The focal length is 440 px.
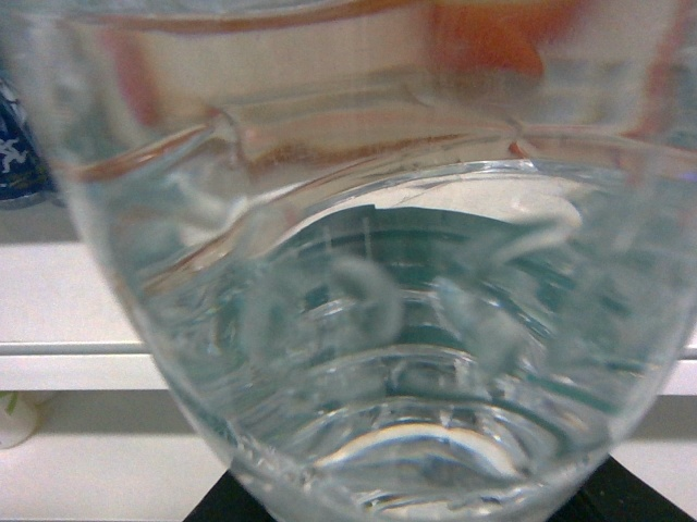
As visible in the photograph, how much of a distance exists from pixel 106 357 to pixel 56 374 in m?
0.045

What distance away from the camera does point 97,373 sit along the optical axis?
30.6cm

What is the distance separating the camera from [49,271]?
38.1cm

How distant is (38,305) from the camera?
34.4cm

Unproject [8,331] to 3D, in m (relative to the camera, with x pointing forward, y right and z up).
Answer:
(0.320, -0.262, -0.044)

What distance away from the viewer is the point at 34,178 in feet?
1.574

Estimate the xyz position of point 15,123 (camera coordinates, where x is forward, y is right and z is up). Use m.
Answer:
(0.433, -0.348, 0.151)

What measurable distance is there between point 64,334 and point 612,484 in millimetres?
355

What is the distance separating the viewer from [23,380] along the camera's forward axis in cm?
31.0

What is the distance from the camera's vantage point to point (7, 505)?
1.695ft

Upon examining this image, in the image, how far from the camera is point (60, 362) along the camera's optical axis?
0.303m

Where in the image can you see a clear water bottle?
(370, 326)

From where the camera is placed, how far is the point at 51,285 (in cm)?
36.4

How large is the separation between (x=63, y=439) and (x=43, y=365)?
1.194ft
